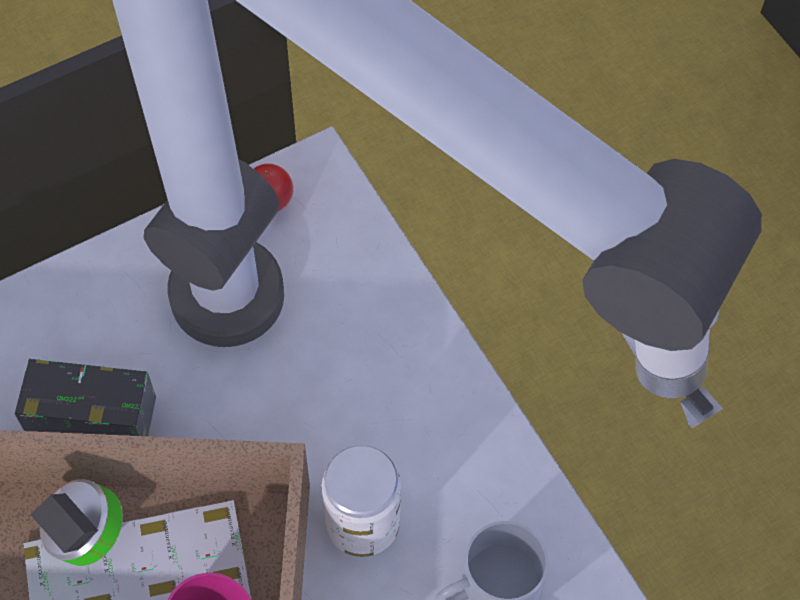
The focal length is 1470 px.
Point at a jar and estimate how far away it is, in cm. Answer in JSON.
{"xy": [361, 500], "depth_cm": 145.5}
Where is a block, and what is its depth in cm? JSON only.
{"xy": [64, 522], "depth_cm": 144.7}
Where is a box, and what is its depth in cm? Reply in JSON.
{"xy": [85, 399], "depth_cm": 157.1}
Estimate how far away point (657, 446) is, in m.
2.61
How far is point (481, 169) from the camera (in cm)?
110.5
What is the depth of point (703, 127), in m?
2.93
